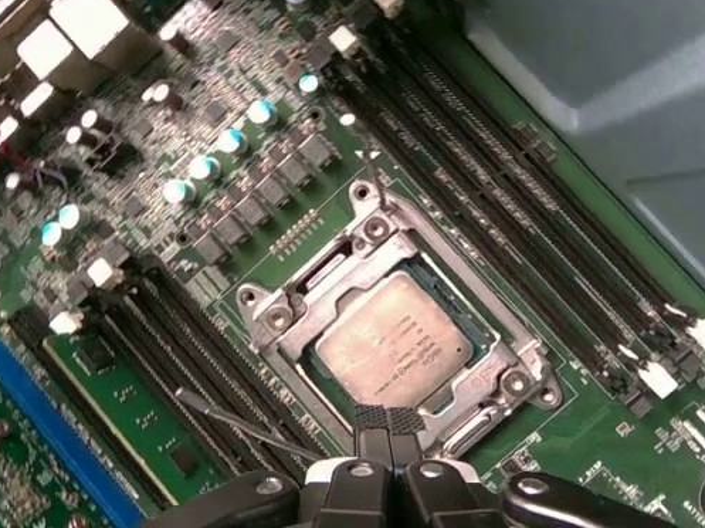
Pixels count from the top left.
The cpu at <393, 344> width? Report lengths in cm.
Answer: 4.3 centimeters
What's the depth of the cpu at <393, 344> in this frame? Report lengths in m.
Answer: 0.190 meters
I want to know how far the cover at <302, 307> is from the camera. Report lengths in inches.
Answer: 7.8 inches
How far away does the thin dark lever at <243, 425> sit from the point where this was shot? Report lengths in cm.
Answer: 19.6 centimeters
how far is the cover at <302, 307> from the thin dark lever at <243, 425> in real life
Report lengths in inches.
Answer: 1.8 inches
